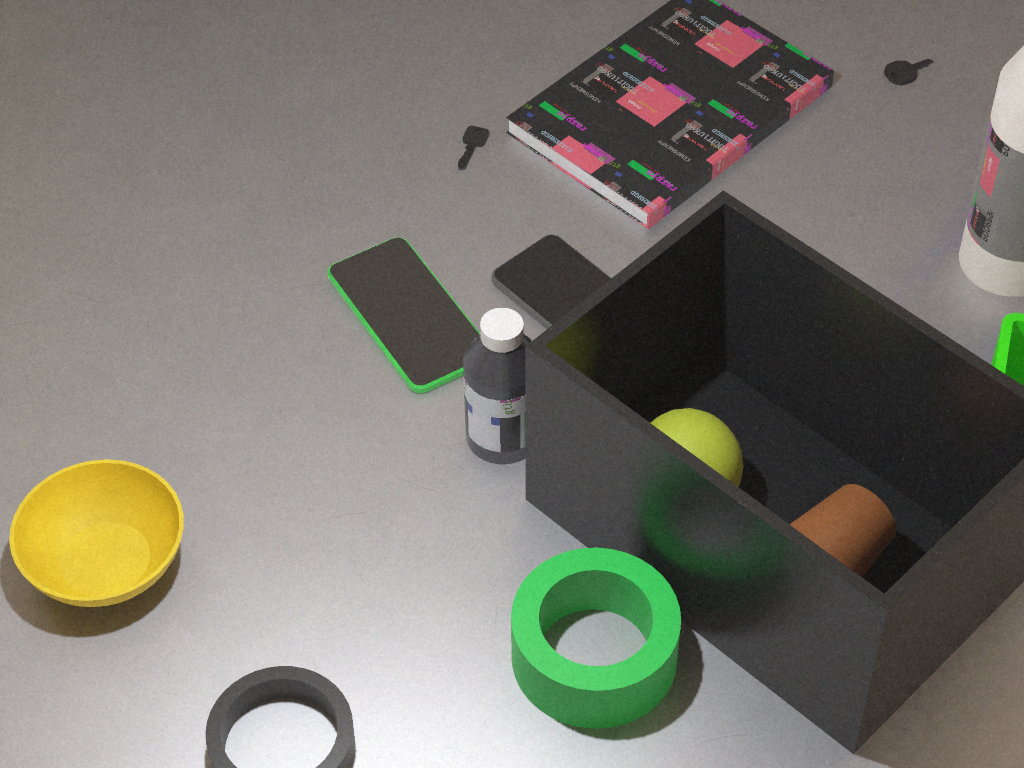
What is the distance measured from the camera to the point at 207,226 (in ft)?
5.657

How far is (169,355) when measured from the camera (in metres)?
1.638

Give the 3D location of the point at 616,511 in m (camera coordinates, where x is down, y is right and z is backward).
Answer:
(0.087, 0.071, -1.460)

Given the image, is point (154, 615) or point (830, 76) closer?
point (154, 615)

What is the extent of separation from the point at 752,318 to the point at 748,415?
8.0 centimetres

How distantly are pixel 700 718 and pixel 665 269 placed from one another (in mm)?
308

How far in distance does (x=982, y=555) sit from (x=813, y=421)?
0.230 metres

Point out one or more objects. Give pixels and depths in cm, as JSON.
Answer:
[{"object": "key", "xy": [472, 143], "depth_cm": 177.9}, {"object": "book", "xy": [669, 106], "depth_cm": 178.4}]

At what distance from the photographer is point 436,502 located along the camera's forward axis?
1.549 metres

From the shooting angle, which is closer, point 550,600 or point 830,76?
point 550,600

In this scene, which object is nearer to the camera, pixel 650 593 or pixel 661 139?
pixel 650 593

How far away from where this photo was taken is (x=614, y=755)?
1417 millimetres

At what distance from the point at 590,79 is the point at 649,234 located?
0.553 ft

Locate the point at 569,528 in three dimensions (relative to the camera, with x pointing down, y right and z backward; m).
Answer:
(0.103, 0.041, -1.526)

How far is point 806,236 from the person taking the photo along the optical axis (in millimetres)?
1715

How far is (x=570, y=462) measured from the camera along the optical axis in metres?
1.468

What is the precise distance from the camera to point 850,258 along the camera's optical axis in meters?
1.699

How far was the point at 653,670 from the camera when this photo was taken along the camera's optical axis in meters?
1.402
